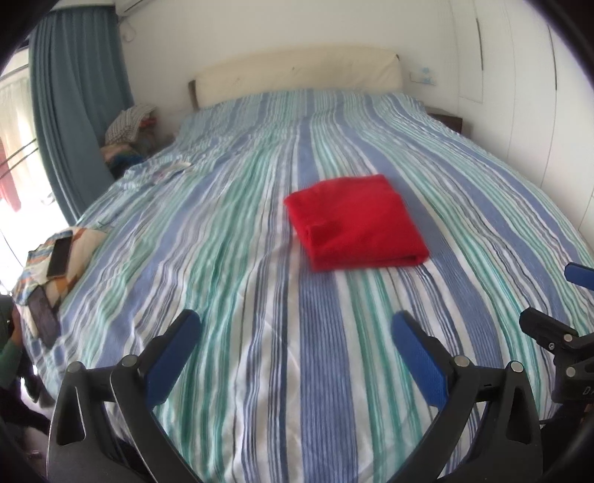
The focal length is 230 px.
<question>Range to the surface at [314, 190]? A rough figure will do.</question>
<answer>17 inches or so.</answer>
<question>What's the distance between the bed at [230, 260] and the surface at [368, 79]? A rough figure will do.</question>
<answer>The distance is about 66 inches.</answer>
<question>What is the distance between the surface at [257, 369] and the surface at [411, 112], measured point to point? A rough figure will do.</question>
<answer>Close to 58 inches.</answer>
<question>Of the two, the surface at [481, 193] and the surface at [273, 430], which is closest to the camera?</question>
<answer>The surface at [273, 430] is closer.</answer>
<question>Need to know how much deeper the surface at [269, 49] is than the surface at [257, 369]. A rough figure will do.</question>
<answer>Estimated 41 inches.</answer>
<question>For the surface at [411, 112] and the bed at [230, 260], which is farther from the camera?</question>
<answer>I think the surface at [411, 112].</answer>
